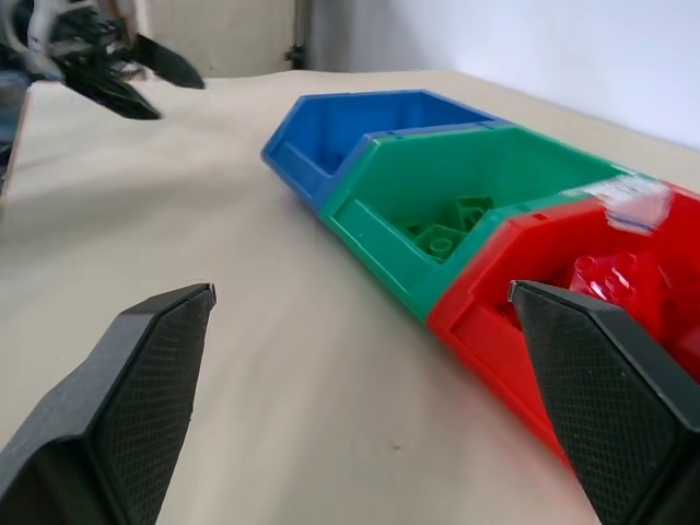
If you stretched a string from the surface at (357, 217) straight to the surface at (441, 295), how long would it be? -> 3.3 in
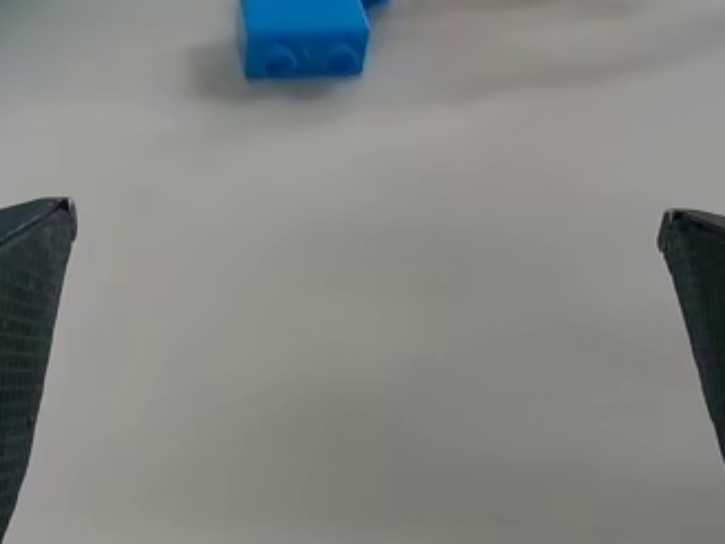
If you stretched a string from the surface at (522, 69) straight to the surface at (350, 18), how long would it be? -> 2.1 in
